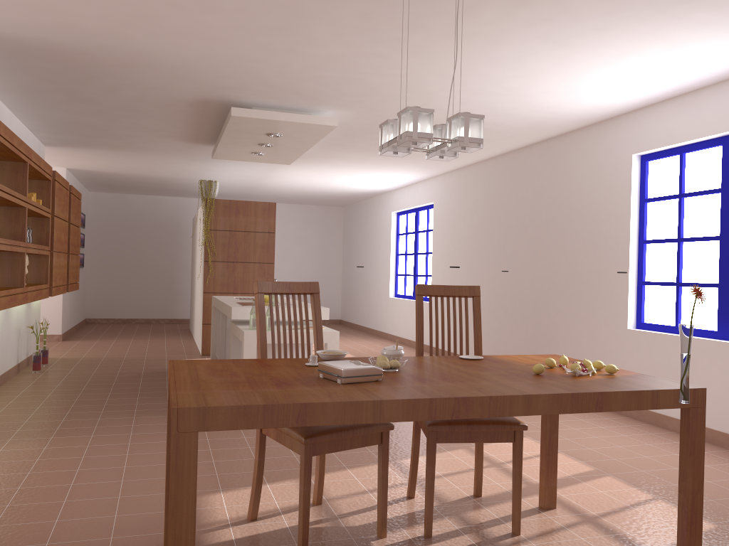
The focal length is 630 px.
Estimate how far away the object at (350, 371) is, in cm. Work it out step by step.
Opposite edges: (318, 371), (382, 371)
Actual span: about 22.6 cm
Apparent span = 382 - 318 = 64 px
Depth = focal length * actual span / apparent span = 630 * 22.6 / 64 = 222.5 cm
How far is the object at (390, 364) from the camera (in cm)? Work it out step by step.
Opposite edges: (368, 358), (405, 363)
Actual span: about 14.5 cm
Apparent span = sqrt((405 - 368)^2 + (363 - 358)^2) = 37 px
Depth = focal length * actual span / apparent span = 630 * 14.5 / 37 = 246.9 cm
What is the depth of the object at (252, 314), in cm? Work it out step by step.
Opposite edges: (254, 299), (254, 329)
Actual span: about 23.9 cm
Apparent span = 329 - 299 = 30 px
Depth = focal length * actual span / apparent span = 630 * 23.9 / 30 = 501.9 cm
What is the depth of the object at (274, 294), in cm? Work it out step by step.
Opposite edges: (273, 279), (277, 305)
Actual span: about 22.6 cm
Apparent span = sqrt((277 - 273)^2 + (305 - 279)^2) = 26 px
Depth = focal length * actual span / apparent span = 630 * 22.6 / 26 = 547.6 cm
